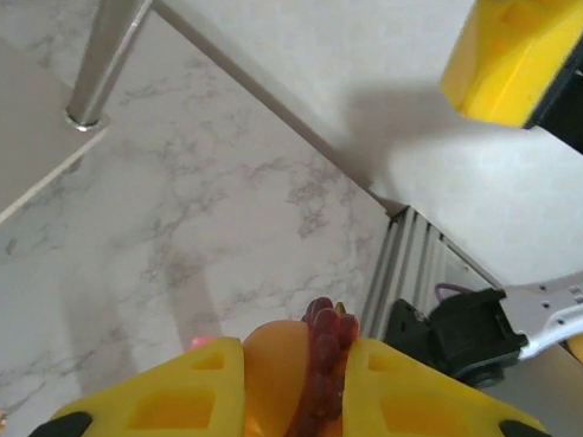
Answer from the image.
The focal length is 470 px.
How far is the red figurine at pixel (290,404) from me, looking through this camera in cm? 8.1cm.
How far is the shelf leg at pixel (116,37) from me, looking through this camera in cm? 33.5cm.
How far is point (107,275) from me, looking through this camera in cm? 39.9cm.
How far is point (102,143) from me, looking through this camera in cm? 47.7cm.
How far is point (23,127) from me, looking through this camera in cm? 35.7cm.
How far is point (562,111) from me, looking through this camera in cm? 18.5cm.
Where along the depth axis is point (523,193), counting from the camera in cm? 70.6cm.
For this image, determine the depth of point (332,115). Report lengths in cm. 73.5cm.
